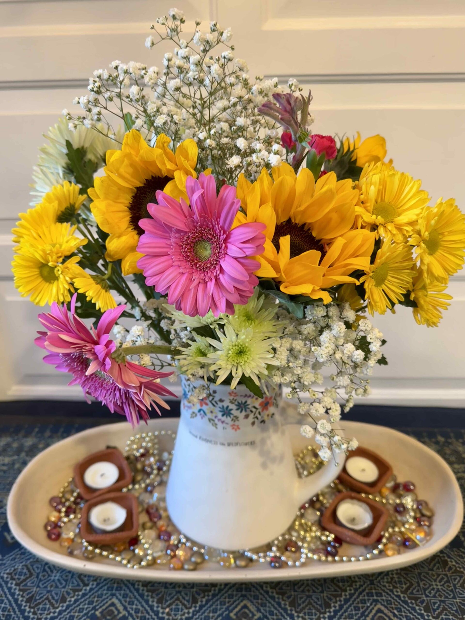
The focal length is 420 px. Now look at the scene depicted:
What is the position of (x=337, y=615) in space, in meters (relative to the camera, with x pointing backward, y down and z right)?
(-0.53, 0.39, 0.13)

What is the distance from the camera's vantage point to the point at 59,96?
0.83 metres

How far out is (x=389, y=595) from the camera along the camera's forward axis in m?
0.55

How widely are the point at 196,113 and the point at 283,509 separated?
0.53m

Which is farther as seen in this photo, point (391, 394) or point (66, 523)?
point (391, 394)

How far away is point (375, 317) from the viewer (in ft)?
3.12

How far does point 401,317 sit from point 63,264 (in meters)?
0.78

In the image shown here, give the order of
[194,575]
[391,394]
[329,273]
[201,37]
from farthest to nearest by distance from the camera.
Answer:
1. [391,394]
2. [194,575]
3. [201,37]
4. [329,273]

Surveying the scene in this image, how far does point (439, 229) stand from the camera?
39cm

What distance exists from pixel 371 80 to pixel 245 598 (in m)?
0.89

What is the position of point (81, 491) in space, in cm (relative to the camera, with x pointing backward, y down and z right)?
(-66, 28, -24)

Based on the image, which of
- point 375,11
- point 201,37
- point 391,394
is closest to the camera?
point 201,37

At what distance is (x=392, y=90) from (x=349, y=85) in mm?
85

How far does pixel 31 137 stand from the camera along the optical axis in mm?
857

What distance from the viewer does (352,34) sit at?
0.76m

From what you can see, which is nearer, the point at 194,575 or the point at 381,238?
the point at 381,238

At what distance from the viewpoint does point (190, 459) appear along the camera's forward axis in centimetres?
55

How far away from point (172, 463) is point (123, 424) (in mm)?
178

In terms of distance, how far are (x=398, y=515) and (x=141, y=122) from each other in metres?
0.65

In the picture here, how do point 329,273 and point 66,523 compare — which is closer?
point 329,273

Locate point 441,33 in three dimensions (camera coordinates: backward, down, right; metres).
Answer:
(-0.76, -0.50, 0.38)

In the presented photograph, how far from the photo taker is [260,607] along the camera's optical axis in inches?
21.2

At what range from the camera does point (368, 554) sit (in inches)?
22.9
